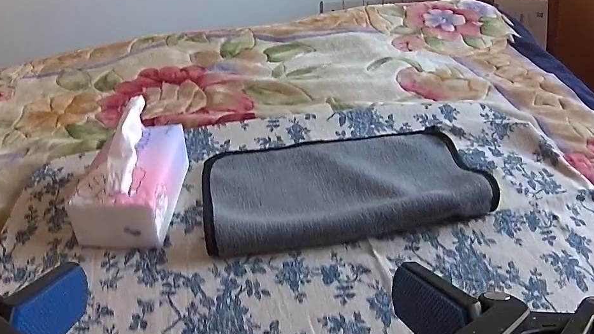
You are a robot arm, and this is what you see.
Since the blue-flowered cloth at (258, 315) won't move, the tissue box at (134, 190) must go to the right in the image to meet it.
Relative to the towel at (344, 190), the blue-flowered cloth at (258, 315) is, in the camera's directions, 9.1 cm left, 9.1 cm down and 11.5 cm back.
Sliding the blue-flowered cloth at (258, 315) over to the tissue box at (134, 190) would move it in the image in this vertical direction: up.
